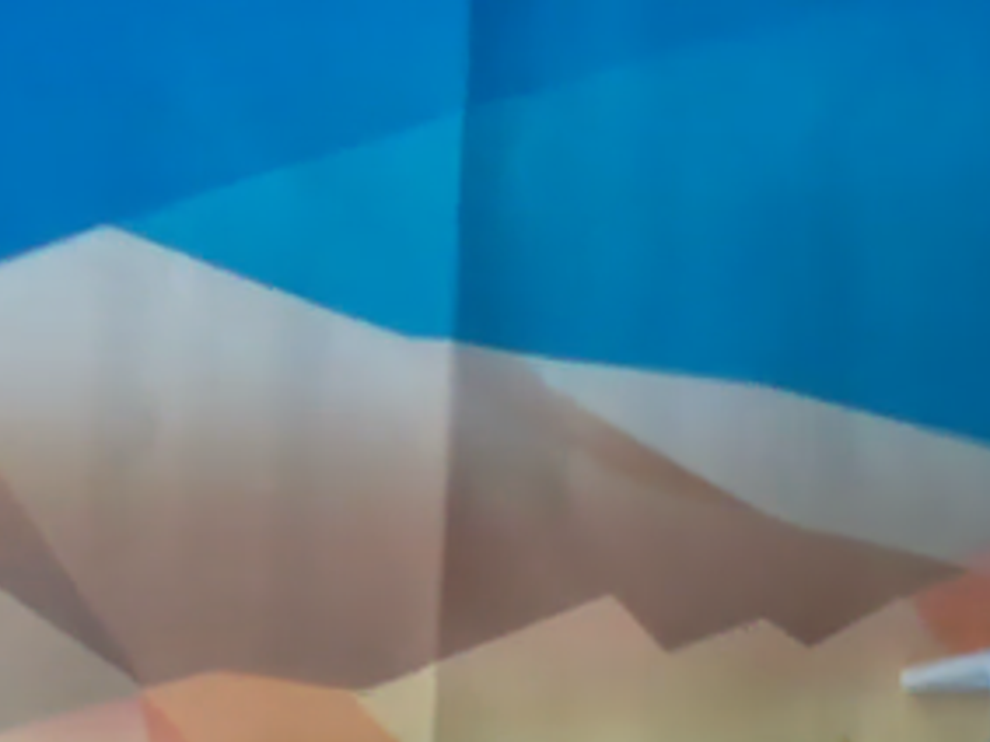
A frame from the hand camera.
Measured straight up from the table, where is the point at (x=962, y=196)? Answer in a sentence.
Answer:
Its height is 0.0 cm.
